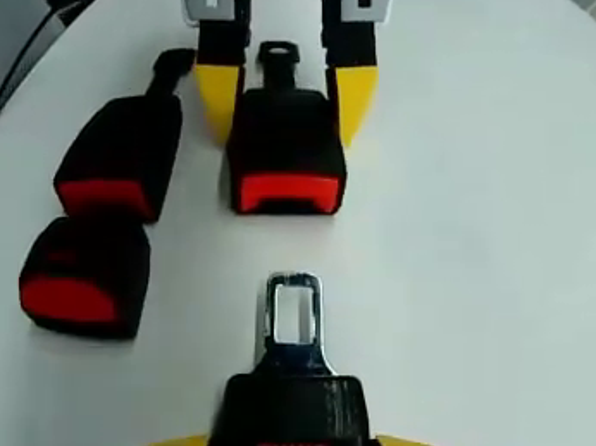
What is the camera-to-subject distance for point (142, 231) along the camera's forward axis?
5.76 inches

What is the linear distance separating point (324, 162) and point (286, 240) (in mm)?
41

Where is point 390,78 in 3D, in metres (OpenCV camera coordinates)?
(0.071, -0.113, 0.262)

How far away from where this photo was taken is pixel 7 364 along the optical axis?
4.83 inches

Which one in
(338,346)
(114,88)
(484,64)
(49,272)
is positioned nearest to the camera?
(49,272)

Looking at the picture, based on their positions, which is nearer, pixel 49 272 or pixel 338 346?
pixel 49 272

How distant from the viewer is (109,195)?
0.147 meters

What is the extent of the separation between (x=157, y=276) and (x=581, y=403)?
0.235m

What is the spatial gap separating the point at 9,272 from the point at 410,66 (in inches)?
12.49

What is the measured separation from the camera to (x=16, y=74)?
247 mm

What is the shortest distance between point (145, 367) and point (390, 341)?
106 mm

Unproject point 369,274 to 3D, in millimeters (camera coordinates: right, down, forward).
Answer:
(34, 24, 168)

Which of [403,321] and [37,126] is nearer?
[403,321]

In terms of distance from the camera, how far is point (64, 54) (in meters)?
0.260

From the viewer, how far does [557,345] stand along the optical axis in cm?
15.7

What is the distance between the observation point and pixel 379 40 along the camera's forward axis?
296mm

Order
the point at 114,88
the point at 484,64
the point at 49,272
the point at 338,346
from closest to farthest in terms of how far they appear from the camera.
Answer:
1. the point at 49,272
2. the point at 338,346
3. the point at 114,88
4. the point at 484,64

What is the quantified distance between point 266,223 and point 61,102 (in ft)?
0.619

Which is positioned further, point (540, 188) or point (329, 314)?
point (540, 188)

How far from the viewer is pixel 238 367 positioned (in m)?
0.139

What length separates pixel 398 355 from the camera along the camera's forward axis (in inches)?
5.84

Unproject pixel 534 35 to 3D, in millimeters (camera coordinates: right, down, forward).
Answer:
(356, -294, 415)

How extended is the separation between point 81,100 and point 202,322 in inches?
7.50
